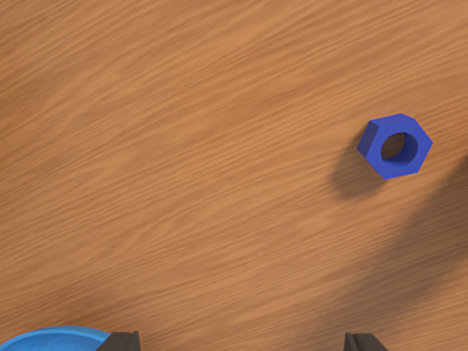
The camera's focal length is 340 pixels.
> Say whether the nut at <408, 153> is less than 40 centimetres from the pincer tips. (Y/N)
Y.
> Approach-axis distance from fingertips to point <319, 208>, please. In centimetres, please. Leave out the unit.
12
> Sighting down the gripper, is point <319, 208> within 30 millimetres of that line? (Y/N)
N.
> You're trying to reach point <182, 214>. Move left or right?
left
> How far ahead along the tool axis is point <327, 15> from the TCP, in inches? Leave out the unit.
5
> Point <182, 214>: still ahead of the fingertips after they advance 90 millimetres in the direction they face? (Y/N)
Y.
